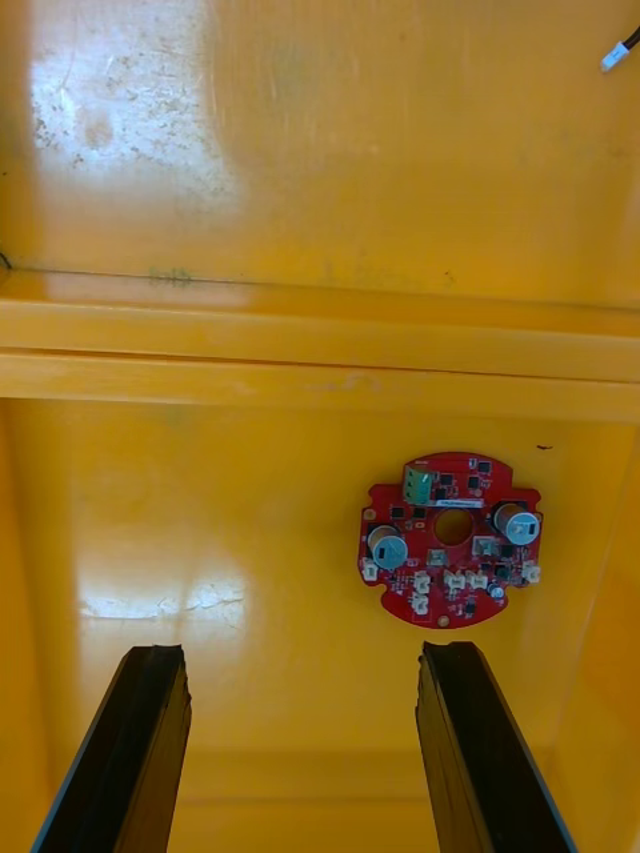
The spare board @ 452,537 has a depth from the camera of 26.1 centimetres.
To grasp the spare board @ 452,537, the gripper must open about 9.0 centimetres.
